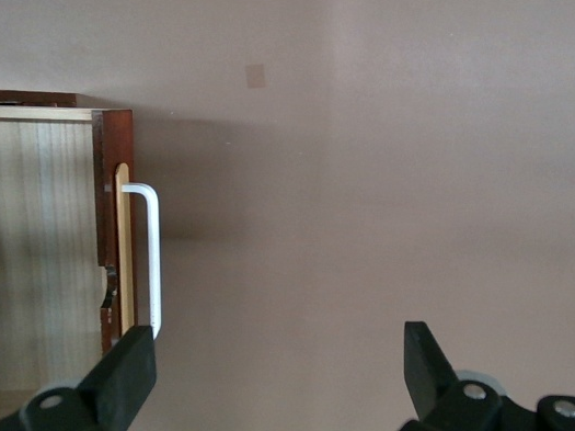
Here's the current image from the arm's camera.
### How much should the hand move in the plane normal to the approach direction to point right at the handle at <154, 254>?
You'd move 5.5 inches to the left and 2.8 inches down.

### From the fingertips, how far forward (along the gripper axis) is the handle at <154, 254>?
Something like 10.1 inches.

